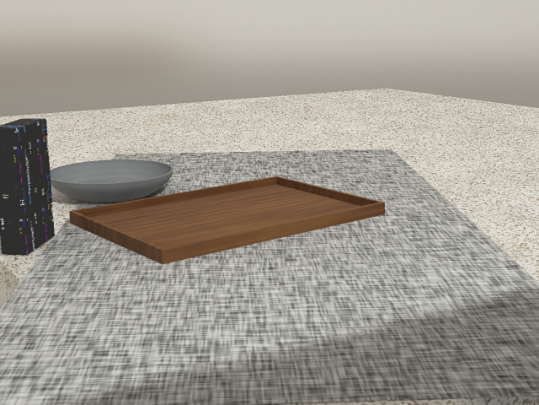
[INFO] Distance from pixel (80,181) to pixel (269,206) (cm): 20.4
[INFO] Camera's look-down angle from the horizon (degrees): 13
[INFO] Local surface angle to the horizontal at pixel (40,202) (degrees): 90
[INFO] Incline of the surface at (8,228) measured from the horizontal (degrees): 90
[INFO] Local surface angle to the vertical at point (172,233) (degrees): 90
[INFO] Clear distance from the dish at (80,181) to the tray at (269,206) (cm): 2.1
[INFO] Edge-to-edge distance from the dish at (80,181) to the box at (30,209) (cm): 8.9
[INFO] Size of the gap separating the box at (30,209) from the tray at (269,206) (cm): 2.6
